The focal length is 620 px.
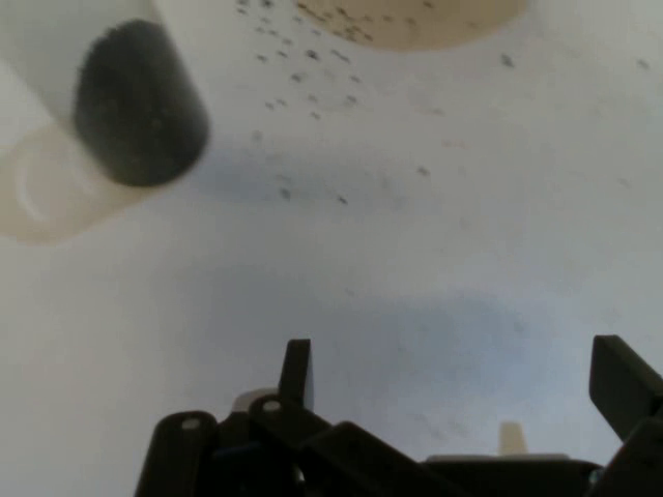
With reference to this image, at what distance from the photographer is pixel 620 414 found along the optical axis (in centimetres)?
15.3

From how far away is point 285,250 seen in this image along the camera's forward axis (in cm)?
29.6

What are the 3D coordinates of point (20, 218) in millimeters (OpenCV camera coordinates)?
(-157, -15, 318)

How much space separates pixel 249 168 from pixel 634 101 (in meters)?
0.190

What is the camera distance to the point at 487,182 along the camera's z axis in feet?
0.973

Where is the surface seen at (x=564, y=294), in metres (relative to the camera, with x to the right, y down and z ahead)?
(0.100, 0.020, 0.272)

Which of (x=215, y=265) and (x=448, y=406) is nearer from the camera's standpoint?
(x=448, y=406)

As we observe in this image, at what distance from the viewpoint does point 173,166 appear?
31.2 cm

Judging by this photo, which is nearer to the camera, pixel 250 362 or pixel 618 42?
pixel 250 362

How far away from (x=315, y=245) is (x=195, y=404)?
0.089 metres

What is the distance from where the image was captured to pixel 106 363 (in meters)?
0.284

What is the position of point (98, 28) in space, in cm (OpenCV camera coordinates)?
(-8.6, -8.1, 23.3)

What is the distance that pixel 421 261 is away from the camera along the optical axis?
0.285m

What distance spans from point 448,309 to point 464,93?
11.4 centimetres

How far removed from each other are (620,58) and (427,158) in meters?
0.110

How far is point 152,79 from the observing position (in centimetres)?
26.8

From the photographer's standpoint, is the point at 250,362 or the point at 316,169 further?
the point at 316,169

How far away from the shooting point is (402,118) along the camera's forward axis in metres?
0.316

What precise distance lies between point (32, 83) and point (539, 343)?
0.232 m

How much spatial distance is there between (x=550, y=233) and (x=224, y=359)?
0.514 feet

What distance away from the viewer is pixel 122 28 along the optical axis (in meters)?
0.241
